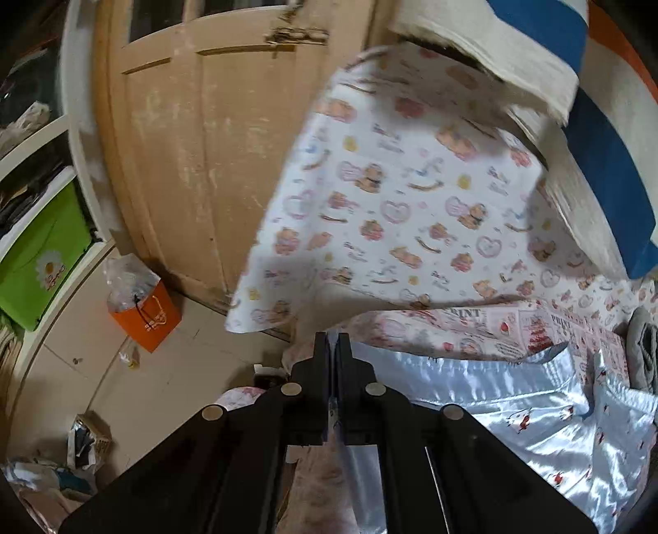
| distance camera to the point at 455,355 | 7.5in |
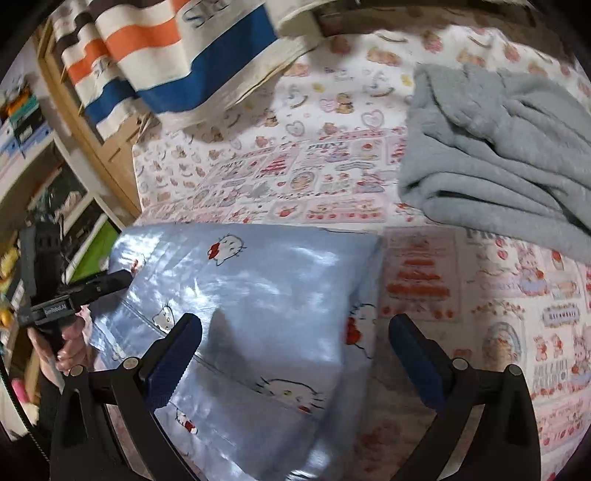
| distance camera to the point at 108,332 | 6.0in |
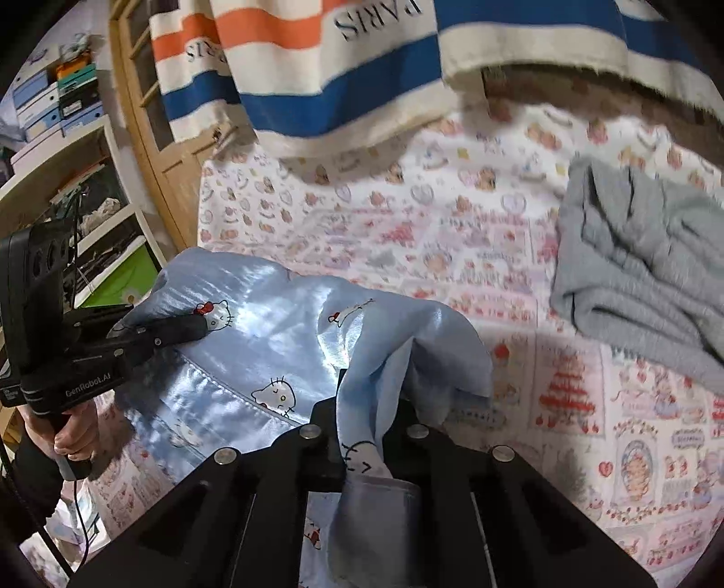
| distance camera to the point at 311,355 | 5.9in |
